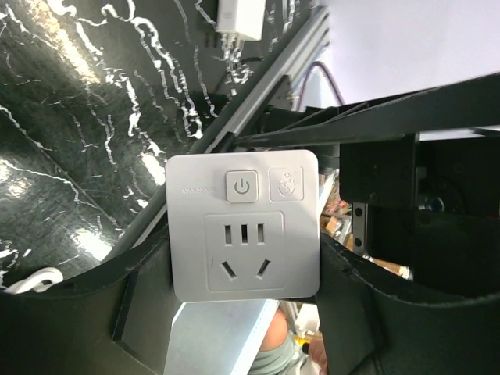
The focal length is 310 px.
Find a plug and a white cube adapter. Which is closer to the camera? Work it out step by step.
Plug: at (240, 17), depth ≈ 32.5 cm
White cube adapter: at (244, 222), depth ≈ 11.5 cm
Compare the depths: 11.5 < 32.5
Closer to the camera: white cube adapter
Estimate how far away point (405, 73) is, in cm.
63.3
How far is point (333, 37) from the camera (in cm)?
65.1
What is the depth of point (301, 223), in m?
0.117
